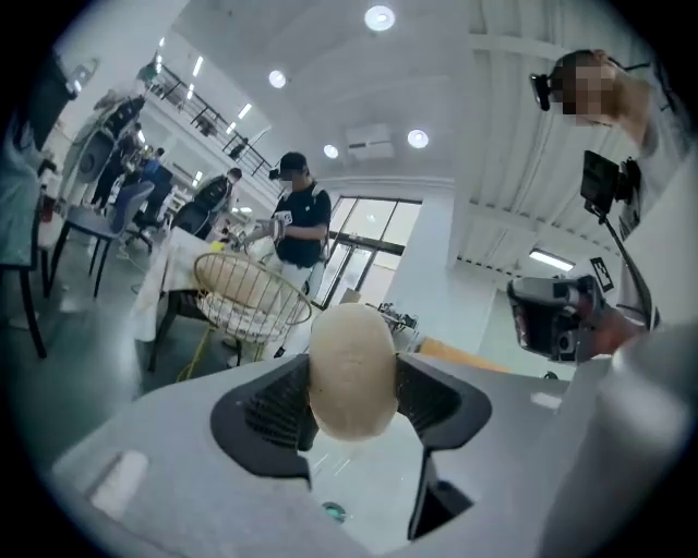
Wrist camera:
In this image, the spot at 278,130 is behind the spot at 228,324 by roughly 4.23 m.
Given the spot at 442,178 and the spot at 323,168, the farther one from the lens is the spot at 323,168.
In terms of distance to the camera, between the spot at 326,301 and the spot at 489,244 the larger belongs to the spot at 326,301.
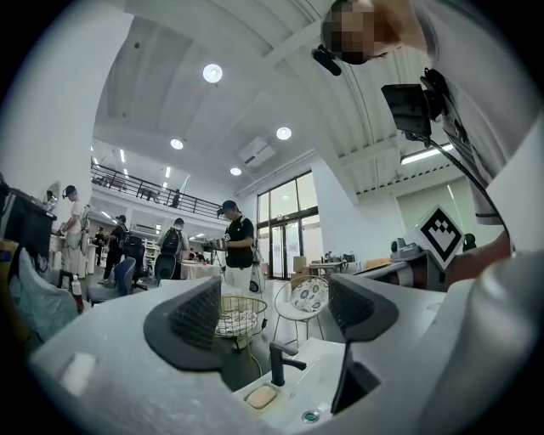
In this image, the spot at 248,181 is behind the spot at 279,202 by roughly 1.13 m.
Given the spot at 280,205 and the spot at 340,125, the farther one from the lens is the spot at 280,205.
In terms of distance to the camera, between the spot at 214,191 and the spot at 377,147 the larger belongs to the spot at 214,191.
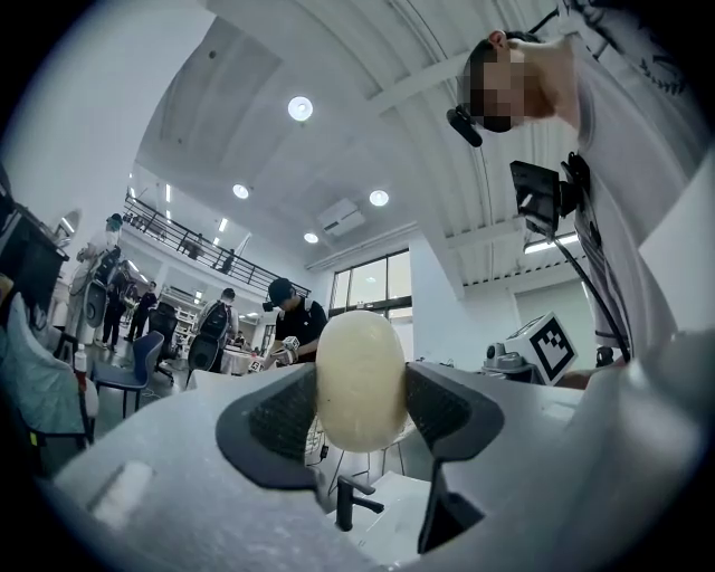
In this image, the spot at 337,217 is behind the spot at 420,305 by roughly 1.23 m.
Given the spot at 444,159 and the spot at 273,202, the farther one from the lens is the spot at 273,202.
In terms of distance to the camera, between the spot at 503,241 and the spot at 208,289 the larger belongs to the spot at 208,289.
